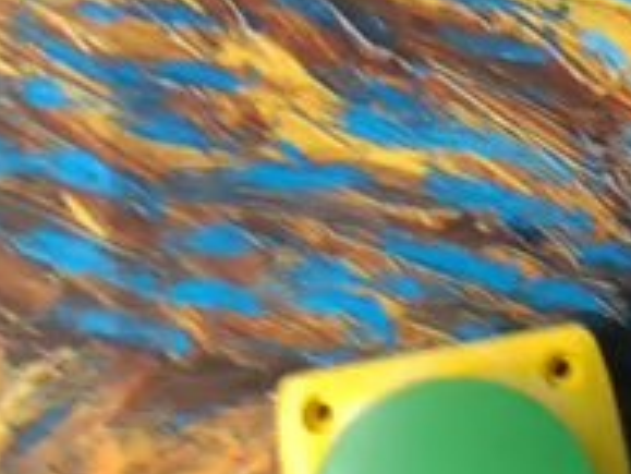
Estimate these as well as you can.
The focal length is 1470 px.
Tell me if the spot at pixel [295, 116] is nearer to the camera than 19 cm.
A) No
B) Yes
A)
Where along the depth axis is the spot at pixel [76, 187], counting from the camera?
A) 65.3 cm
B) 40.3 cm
B)
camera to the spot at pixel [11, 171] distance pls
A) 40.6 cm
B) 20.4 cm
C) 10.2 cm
A)
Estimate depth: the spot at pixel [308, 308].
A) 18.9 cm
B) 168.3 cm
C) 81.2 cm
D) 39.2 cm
D)
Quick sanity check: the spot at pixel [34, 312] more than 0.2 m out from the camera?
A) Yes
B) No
A)
